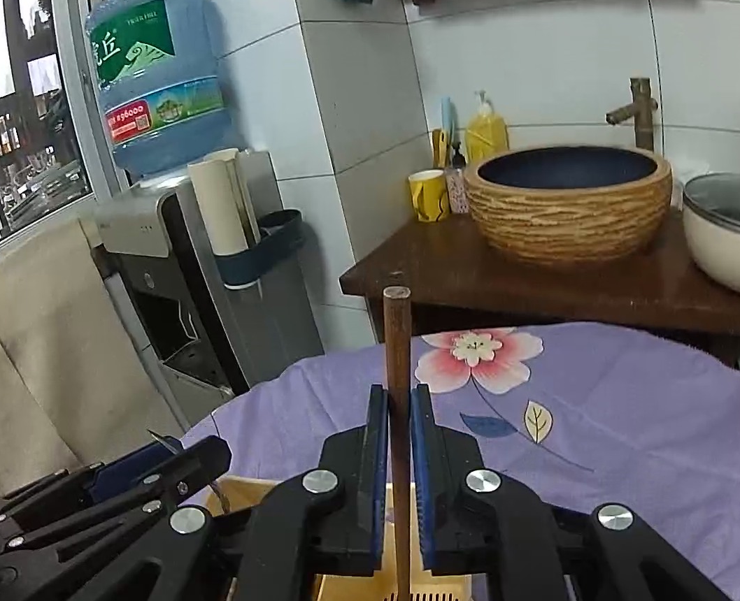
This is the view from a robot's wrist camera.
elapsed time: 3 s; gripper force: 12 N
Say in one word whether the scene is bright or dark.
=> Bright
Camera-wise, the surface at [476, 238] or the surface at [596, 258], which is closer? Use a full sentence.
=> Between the surface at [476, 238] and the surface at [596, 258], the one more in the foreground is the surface at [596, 258].
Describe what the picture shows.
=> A black gripper holds a brown wooden stick over a table with a purple floral cloth, with a water dispenser and a round basin on a wooden counter behind it.
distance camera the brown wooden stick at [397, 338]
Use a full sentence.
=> The distance from the camera to the brown wooden stick at [397, 338] is 0.122 m.
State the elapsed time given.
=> 3 seconds
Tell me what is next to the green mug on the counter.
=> The mug is yellow, not green, and it stands beside a small pump bottle.
